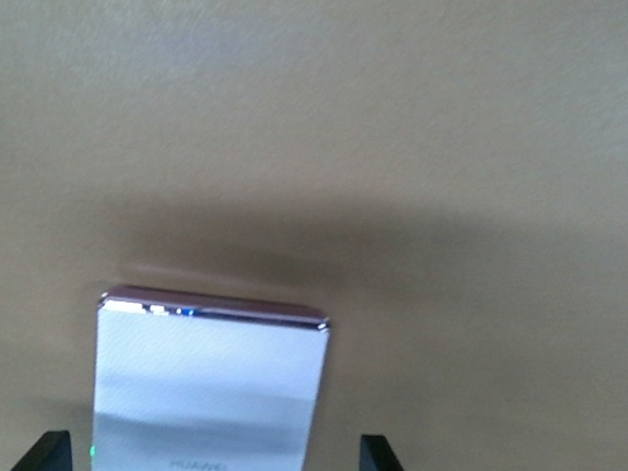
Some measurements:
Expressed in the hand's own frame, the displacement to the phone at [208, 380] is 0.4 cm to the left, 2.3 cm up and 0.1 cm back.
